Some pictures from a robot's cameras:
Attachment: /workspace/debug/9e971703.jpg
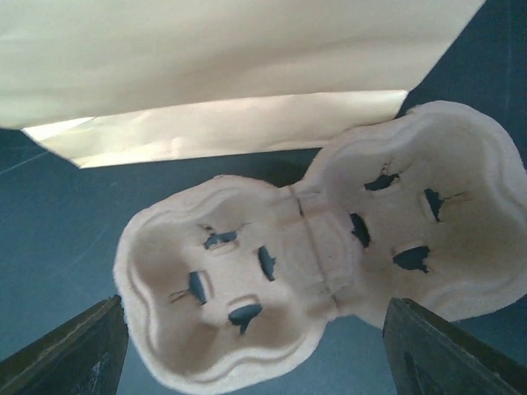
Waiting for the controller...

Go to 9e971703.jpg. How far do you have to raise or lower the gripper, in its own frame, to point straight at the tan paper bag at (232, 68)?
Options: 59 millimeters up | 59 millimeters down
59 millimeters up
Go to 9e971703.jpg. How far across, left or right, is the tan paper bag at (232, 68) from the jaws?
10 millimeters left.
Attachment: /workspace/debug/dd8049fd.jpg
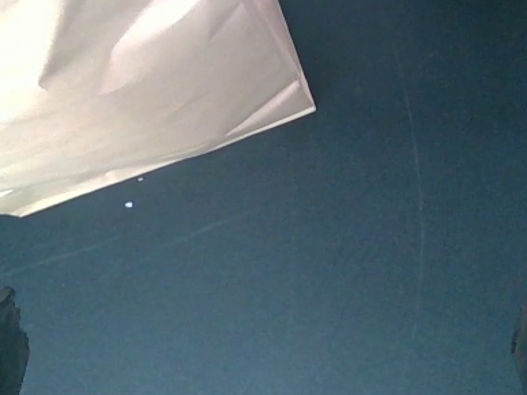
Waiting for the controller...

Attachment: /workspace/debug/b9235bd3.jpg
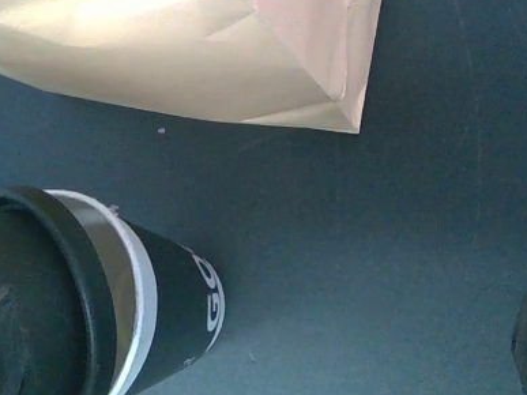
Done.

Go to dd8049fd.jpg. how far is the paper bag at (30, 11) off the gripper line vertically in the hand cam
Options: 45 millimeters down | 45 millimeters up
45 millimeters up
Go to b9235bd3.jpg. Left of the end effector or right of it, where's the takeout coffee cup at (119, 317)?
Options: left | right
left
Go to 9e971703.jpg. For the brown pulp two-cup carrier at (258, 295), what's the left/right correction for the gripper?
3 millimeters right.
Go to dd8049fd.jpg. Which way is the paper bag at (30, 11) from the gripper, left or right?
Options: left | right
left
